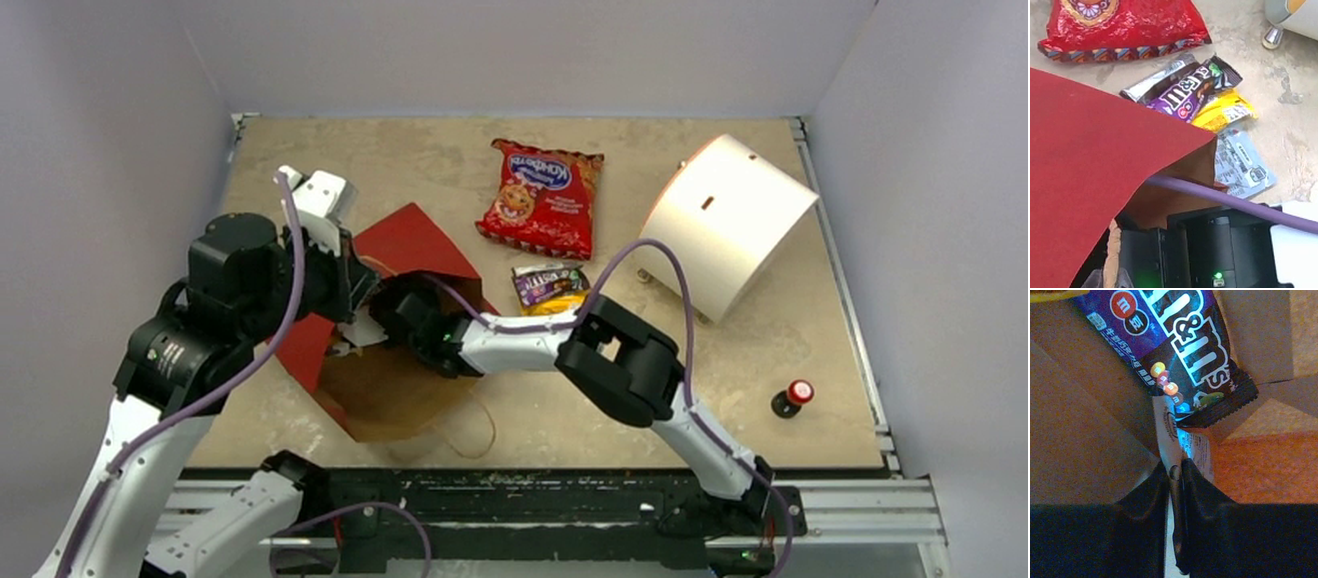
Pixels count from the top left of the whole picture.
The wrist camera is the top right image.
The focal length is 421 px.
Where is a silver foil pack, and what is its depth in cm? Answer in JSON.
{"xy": [1245, 160], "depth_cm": 50.9}
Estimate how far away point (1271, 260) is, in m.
0.25
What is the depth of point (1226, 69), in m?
0.48
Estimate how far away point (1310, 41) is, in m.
0.58
